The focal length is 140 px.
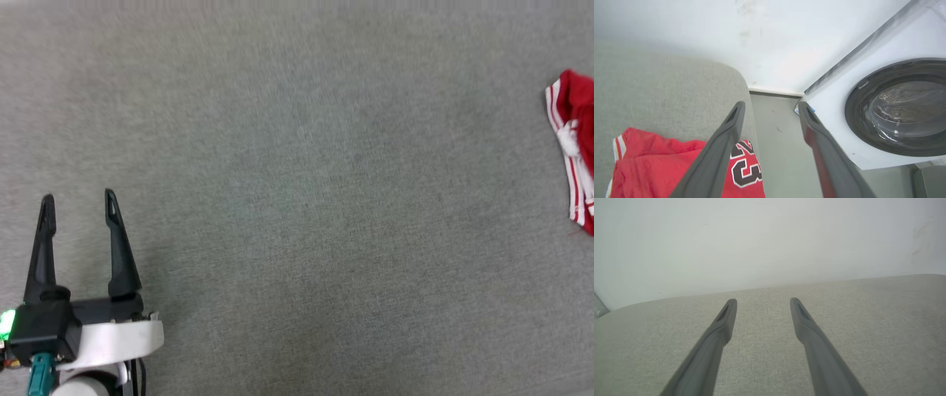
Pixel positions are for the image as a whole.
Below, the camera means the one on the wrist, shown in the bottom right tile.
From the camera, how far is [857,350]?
17.9cm

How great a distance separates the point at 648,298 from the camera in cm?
56.4

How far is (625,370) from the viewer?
17.2 cm

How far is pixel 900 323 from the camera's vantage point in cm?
21.6

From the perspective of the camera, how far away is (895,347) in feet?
0.586

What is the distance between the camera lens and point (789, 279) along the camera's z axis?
1.852 ft

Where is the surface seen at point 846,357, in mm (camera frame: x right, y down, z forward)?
(101, 85, 172)

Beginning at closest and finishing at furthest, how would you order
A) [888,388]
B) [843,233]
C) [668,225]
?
[888,388]
[668,225]
[843,233]

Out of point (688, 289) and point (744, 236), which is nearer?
point (744, 236)

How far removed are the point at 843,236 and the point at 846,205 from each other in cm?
10.3

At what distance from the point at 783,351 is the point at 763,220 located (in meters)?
0.423

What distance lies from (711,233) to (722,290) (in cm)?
22.2

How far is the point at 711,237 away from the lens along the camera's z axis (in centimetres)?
46.6

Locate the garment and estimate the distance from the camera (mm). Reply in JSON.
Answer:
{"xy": [763, 301], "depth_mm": 309}

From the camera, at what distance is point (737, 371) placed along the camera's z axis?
0.166 metres

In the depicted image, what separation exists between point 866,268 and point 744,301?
1.810ft

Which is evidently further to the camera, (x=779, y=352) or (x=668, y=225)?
(x=668, y=225)

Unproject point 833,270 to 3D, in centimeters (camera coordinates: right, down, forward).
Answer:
(26.7, -9.2, 56.2)
